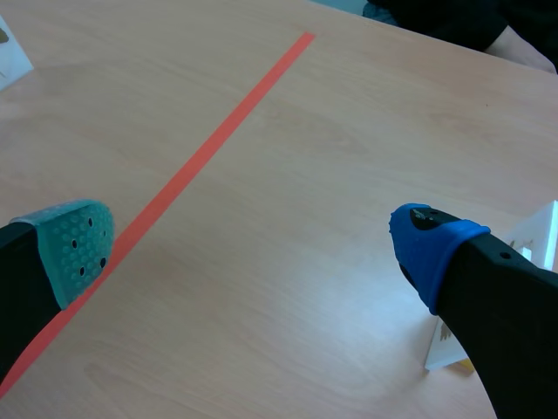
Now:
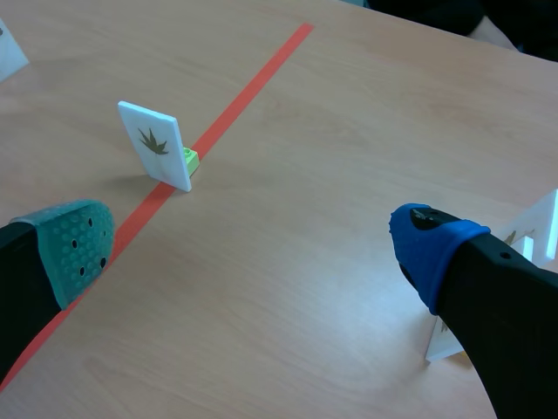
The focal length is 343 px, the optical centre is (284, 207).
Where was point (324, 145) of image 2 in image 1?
[325, 153]
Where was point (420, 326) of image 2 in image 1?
[419, 334]
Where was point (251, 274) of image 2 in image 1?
[251, 281]
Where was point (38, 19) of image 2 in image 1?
[43, 25]
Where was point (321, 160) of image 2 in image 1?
[321, 167]
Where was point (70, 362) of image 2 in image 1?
[70, 367]
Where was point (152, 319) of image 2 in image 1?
[152, 324]
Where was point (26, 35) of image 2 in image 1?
[31, 41]
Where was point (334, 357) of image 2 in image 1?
[333, 364]
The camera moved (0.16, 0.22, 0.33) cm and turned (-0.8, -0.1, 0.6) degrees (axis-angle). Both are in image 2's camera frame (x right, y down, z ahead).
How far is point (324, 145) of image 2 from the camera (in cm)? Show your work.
Same point in image 1: (325, 153)
Lens distortion: small
Without the rotation = (325, 153) rotated by (0.8, 0.1, -0.6) degrees = (325, 148)
Parallax in y = 148 − 145 = 3 px, too small to triangulate
Depth by eye ≈ 40.6 cm
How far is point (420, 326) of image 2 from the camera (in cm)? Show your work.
Same point in image 1: (419, 334)
Lens distortion: small
Without the rotation = (419, 334) rotated by (0.8, 0.1, -0.6) degrees = (420, 327)
Parallax in y = 327 − 326 = 1 px, too small to triangulate
Depth by eye ≈ 29.7 cm
